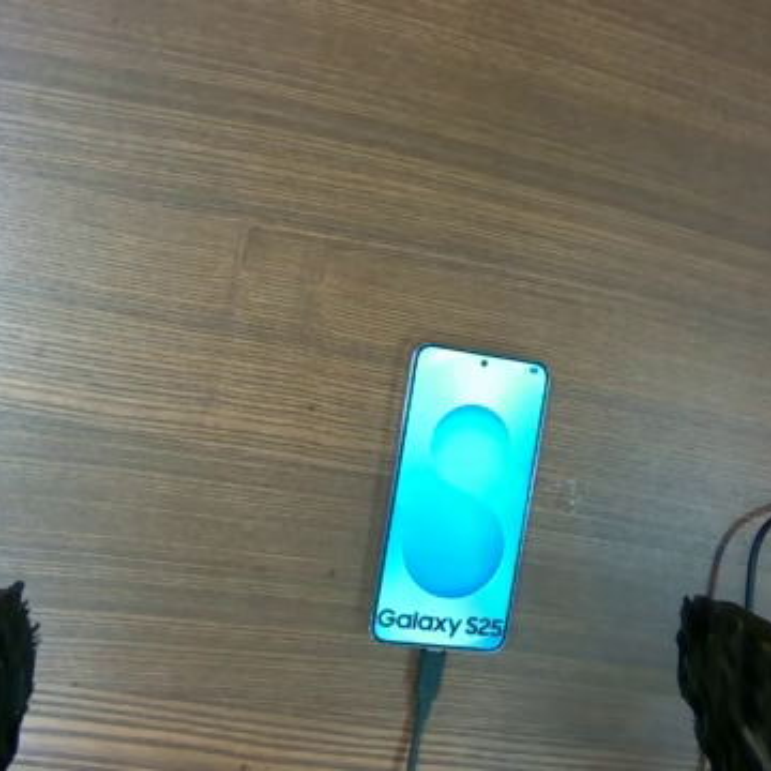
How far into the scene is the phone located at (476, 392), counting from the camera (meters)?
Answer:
0.338
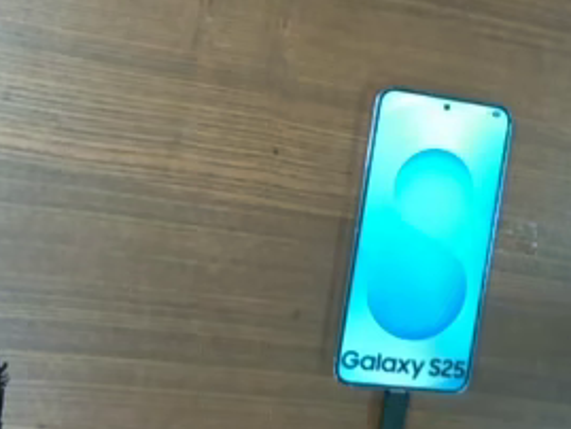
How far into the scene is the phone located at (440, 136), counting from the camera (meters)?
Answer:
0.339
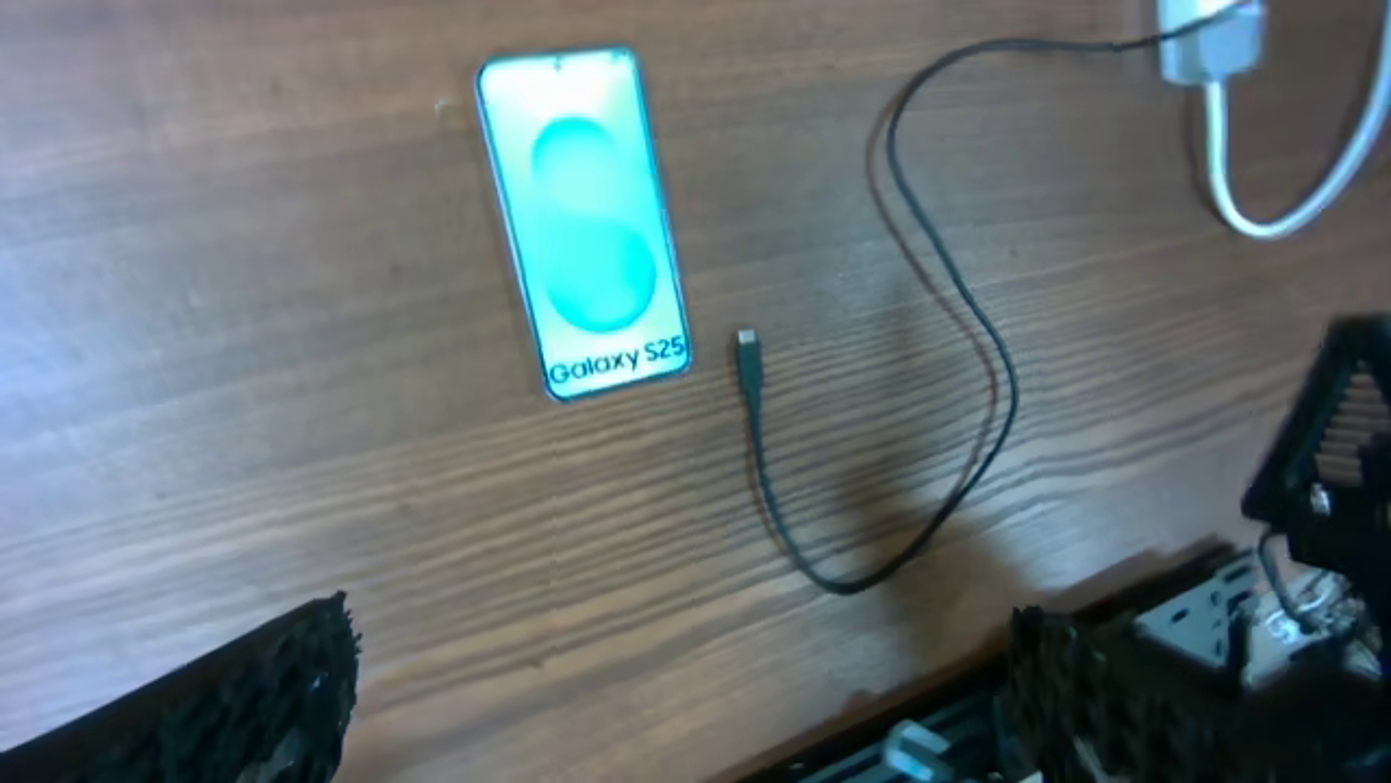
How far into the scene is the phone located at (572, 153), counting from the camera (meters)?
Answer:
0.306
